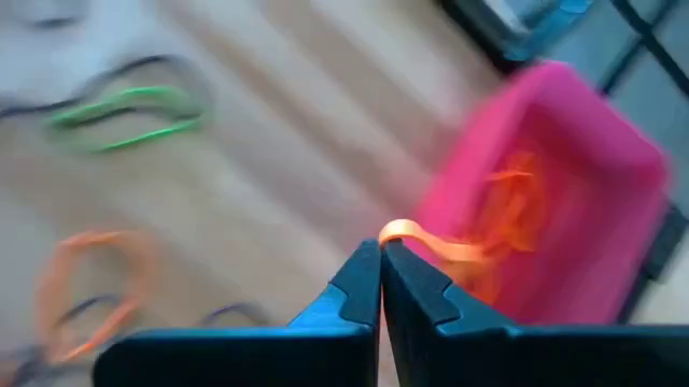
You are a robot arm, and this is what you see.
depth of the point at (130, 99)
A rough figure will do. Roughly 20 cm.
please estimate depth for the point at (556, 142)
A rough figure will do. Roughly 26 cm from the viewpoint.
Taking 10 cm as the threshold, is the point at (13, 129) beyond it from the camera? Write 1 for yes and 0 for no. 1
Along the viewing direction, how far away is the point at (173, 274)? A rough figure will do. Close to 21 cm.
